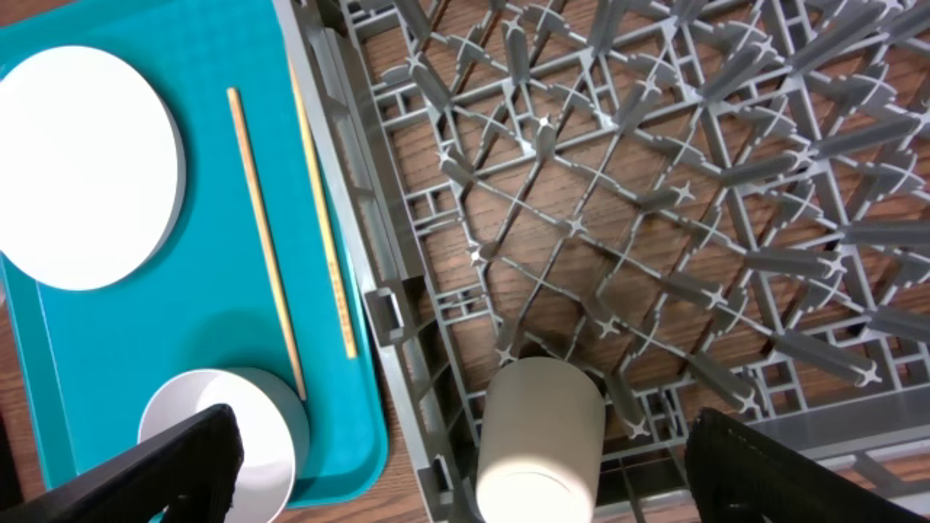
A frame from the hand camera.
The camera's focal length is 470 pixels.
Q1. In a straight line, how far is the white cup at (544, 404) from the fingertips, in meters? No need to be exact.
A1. 0.16 m

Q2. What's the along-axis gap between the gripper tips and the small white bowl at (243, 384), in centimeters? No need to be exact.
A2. 21 cm

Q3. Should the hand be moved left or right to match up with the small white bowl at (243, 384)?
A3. Left

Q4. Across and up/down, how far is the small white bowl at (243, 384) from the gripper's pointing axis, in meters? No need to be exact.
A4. Left: 0.17 m, down: 0.16 m

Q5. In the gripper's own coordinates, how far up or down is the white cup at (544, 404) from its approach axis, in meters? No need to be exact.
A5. Down: 0.10 m

